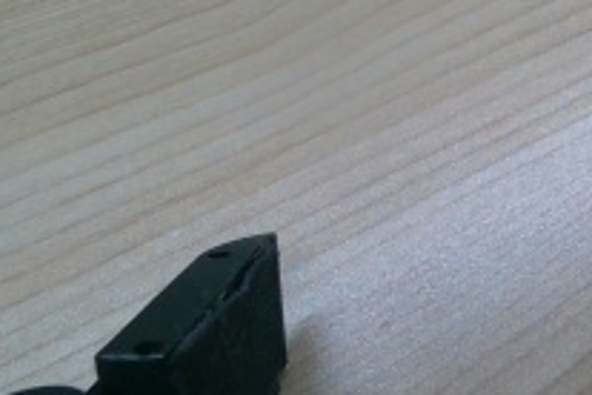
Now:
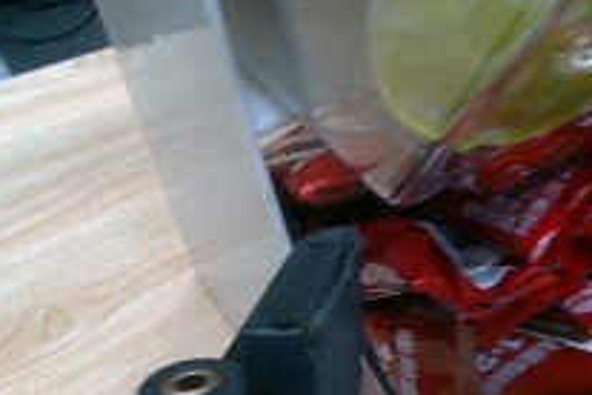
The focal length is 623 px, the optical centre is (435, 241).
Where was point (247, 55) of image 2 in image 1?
out of view
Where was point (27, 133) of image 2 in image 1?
out of view
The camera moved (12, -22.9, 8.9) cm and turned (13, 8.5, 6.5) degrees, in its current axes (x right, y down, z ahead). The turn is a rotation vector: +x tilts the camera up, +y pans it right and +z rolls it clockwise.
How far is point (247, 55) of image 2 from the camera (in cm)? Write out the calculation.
Match in image 1: out of view, so can't triangulate
Depth by eye ≈ 10.7 cm
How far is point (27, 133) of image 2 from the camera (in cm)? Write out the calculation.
Match in image 1: out of view, so can't triangulate
Depth by eye ≈ 30.3 cm
